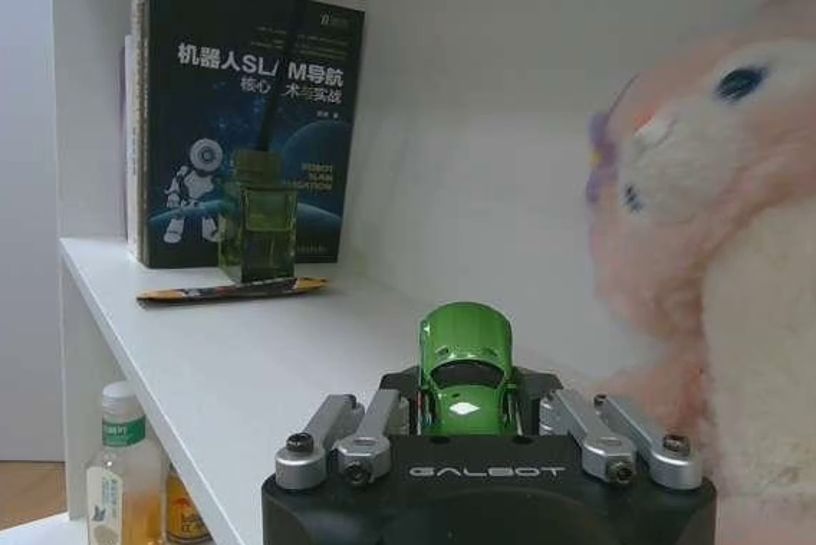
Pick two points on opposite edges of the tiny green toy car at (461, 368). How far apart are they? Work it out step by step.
Physical size ≈ 3.6 cm
Endpoints: (420, 369), (513, 367)
Size in pixels = sqrt((513 - 420)^2 + (369 - 367)^2) = 93 px
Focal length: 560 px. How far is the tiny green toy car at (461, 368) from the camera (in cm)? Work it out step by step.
Distance = focal length * physical size / size in pixels = 560 * 3.6 / 93 = 21.7 cm
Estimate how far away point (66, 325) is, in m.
0.617
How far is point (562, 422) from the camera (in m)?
0.163
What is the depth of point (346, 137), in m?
0.574
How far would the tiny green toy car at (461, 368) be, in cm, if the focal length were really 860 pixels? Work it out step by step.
Distance = focal length * physical size / size in pixels = 860 * 3.6 / 93 = 33.3 cm
